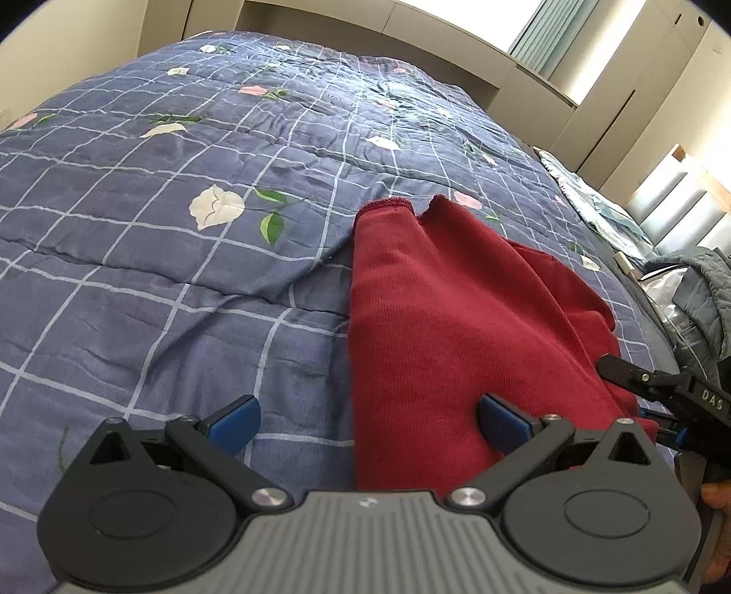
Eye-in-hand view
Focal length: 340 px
**Question:** Depth of the point at (519, 215) minus depth of the point at (277, 119) (mm)?
**Answer:** Approximately 71 millimetres

**Question:** Compare the point at (283, 533) with the point at (459, 268): which one is closer to the camera?
**Answer:** The point at (283, 533)

**Question:** How much distance separates the camera from the point at (306, 31) (mm)?
**Answer:** Approximately 1274 millimetres

